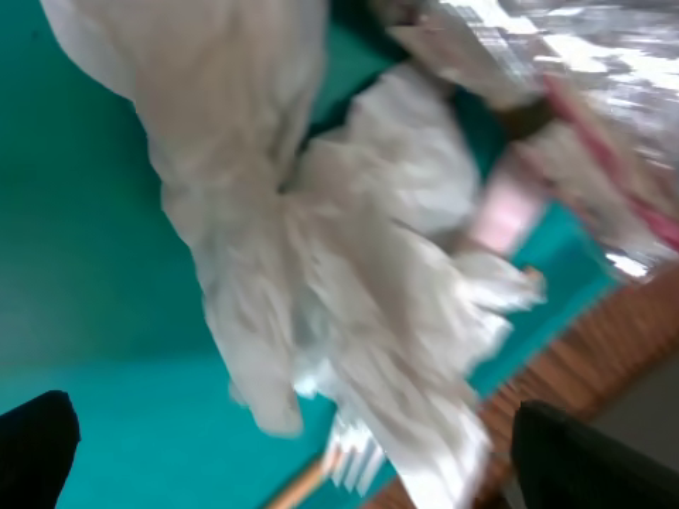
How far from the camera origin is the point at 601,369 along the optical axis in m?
0.217

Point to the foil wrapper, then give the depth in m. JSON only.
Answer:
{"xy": [563, 85], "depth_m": 0.097}

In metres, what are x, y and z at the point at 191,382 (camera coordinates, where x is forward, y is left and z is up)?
(0.153, 0.051, -0.044)

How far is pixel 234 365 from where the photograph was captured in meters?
0.112

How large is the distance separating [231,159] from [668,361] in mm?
220

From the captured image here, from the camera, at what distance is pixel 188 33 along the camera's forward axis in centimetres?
9.5

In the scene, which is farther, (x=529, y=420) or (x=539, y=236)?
(x=539, y=236)

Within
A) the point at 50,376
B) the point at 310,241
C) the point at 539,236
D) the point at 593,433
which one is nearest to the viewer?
the point at 593,433

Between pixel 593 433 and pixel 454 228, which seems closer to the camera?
pixel 593 433

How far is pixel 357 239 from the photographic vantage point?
11.5 centimetres

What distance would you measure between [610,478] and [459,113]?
97 mm

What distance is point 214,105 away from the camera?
0.099 meters

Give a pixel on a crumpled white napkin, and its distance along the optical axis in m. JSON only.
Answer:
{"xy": [309, 242], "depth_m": 0.105}

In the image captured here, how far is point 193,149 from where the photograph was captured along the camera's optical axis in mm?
100

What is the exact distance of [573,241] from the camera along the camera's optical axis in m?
0.170

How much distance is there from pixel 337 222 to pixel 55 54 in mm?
78

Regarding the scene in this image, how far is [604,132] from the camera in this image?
0.346ft

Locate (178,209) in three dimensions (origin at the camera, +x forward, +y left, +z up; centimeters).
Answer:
(11.7, 4.2, 1.2)

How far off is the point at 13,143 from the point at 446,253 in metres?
0.124
